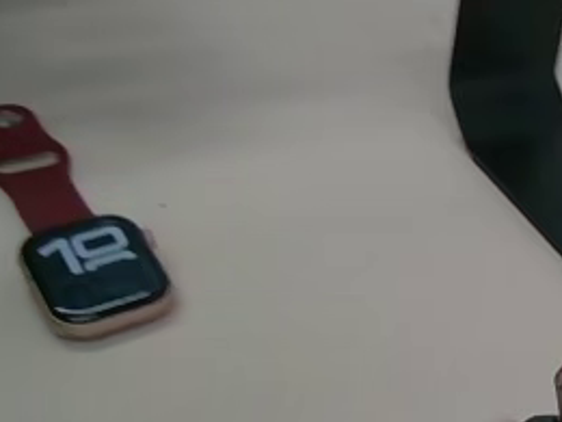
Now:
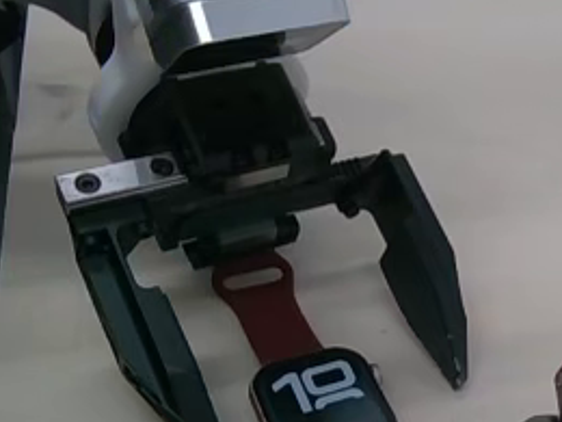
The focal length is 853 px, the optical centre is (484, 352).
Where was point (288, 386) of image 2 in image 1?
[57, 251]
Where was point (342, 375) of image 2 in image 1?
[113, 239]
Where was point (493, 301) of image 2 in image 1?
[274, 174]
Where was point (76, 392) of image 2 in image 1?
out of view
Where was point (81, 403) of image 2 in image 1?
out of view
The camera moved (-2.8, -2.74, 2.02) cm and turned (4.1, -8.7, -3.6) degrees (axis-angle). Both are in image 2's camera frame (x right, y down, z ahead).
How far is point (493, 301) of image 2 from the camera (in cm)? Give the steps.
Same point in image 1: (274, 174)
Lens distortion: small
Corrected for the turn = (274, 174) rotated by (-4.1, 8.7, 3.6) degrees = (418, 232)
Parallax in x = 418 - 493 = -75 px
Pixels from centre = 418 - 484 = -66 px
Depth = (focal length * move right - pixels from centre * move ahead) / parallax = (853 * (-2.8) - (-66) * 2.02) / (-75) = (-2388.4 - (-133.32)) / (-75) = -2255.08 / (-75) = 30.1 cm
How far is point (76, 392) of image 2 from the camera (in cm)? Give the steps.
Same point in image 1: out of view, so can't triangulate
Depth by eye ≈ 24.4 cm
